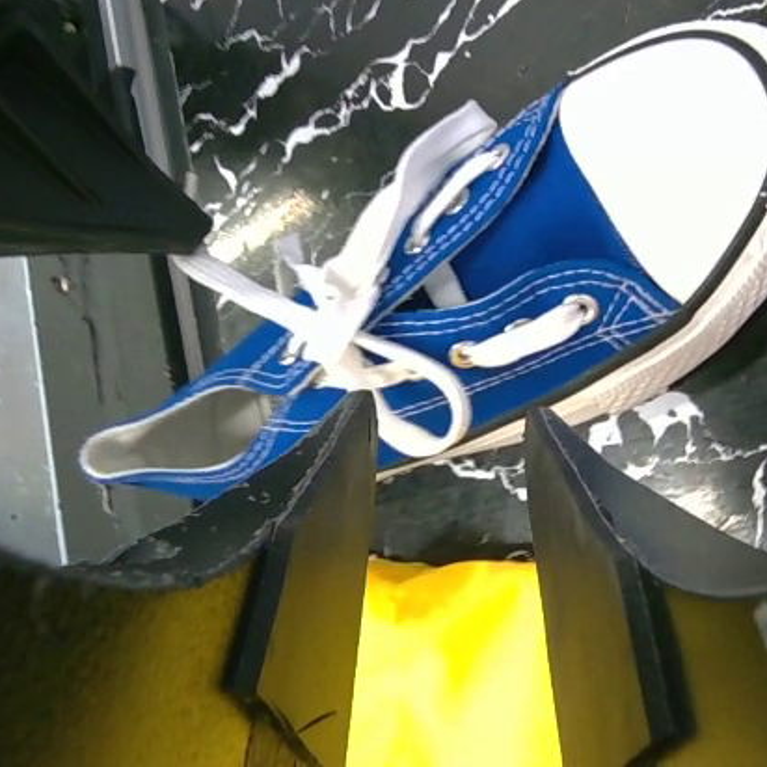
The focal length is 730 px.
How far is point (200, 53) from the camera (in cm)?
36.0
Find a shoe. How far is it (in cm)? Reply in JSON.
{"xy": [568, 255], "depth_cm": 19.2}
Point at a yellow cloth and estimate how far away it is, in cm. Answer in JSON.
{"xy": [453, 678], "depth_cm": 22.5}
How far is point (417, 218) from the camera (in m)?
0.209
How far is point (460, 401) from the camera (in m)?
0.199
